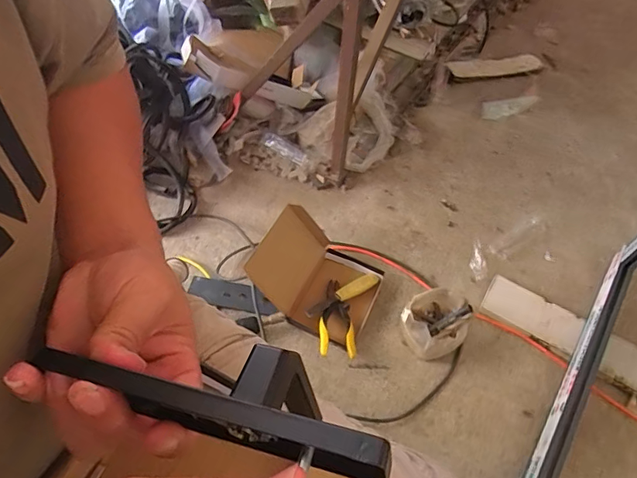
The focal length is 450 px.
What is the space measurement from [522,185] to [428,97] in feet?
1.352

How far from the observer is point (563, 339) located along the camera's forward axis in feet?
3.087

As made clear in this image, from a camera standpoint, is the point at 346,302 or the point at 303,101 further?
the point at 303,101

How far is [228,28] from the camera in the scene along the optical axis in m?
1.530

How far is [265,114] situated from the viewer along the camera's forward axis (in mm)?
1249

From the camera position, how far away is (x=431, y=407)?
0.871 meters

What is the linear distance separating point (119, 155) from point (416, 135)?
1.059 m

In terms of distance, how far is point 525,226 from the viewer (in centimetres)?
114.2

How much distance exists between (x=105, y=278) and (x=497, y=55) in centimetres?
165.8

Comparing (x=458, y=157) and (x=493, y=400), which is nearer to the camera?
(x=493, y=400)

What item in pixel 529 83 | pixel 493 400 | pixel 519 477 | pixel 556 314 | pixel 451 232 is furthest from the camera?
pixel 529 83

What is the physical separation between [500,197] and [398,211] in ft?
0.973

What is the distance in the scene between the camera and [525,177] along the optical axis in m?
1.253

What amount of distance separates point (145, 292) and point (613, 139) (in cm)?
155.9

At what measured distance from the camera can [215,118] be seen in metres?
1.167

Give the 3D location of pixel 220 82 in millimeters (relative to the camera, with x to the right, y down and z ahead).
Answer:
(-263, -419, 1215)

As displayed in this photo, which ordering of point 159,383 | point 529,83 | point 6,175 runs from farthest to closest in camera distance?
point 529,83
point 6,175
point 159,383

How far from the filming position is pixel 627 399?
2.963 ft

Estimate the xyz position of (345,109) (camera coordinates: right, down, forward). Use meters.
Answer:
(0.064, -0.302, 1.055)

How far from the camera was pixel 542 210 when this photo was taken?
120.7 cm

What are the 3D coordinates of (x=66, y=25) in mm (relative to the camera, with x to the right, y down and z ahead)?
(-164, -139, 296)

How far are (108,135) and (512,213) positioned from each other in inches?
41.54

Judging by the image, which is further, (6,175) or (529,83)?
(529,83)
